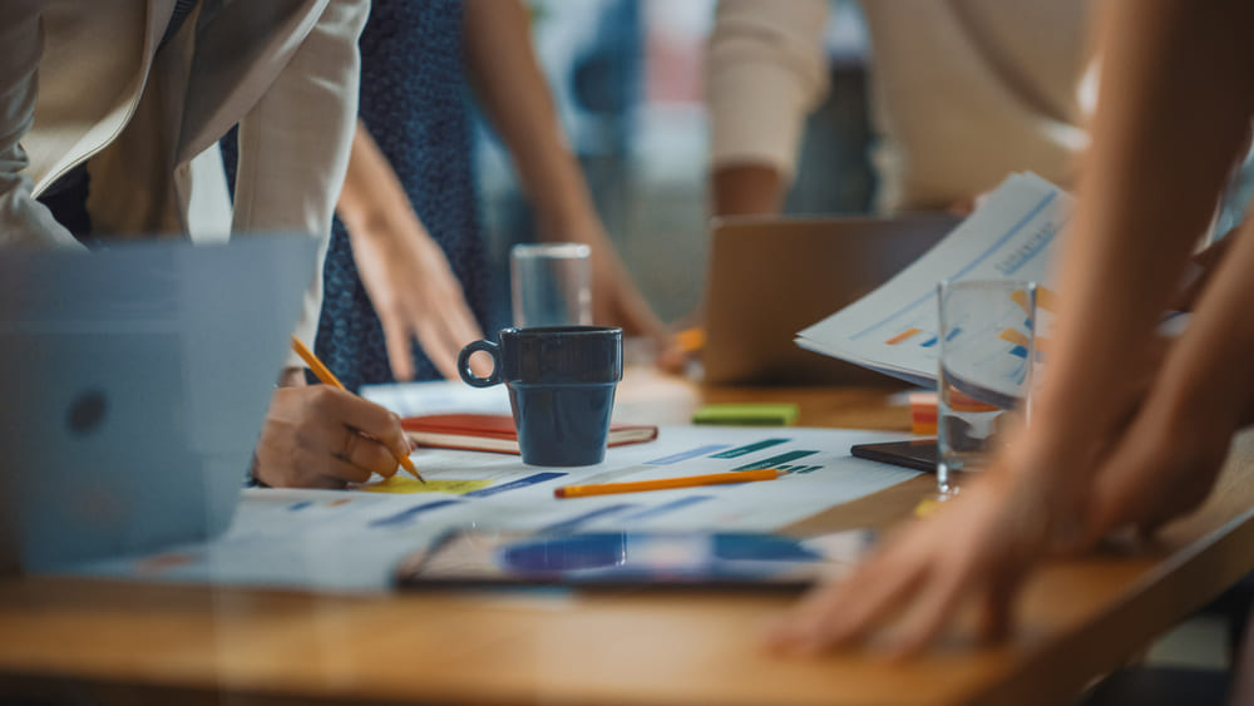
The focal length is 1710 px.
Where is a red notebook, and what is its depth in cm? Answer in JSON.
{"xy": [495, 432], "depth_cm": 123.9}
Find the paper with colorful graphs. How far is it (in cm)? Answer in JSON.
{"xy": [956, 256], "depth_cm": 132.1}
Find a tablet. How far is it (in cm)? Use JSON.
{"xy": [630, 558], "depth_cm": 86.6}
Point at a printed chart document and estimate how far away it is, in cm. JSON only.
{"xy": [516, 502], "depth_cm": 101.1}
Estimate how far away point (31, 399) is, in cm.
86.3
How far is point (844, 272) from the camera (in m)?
1.57
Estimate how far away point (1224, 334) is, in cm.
90.5
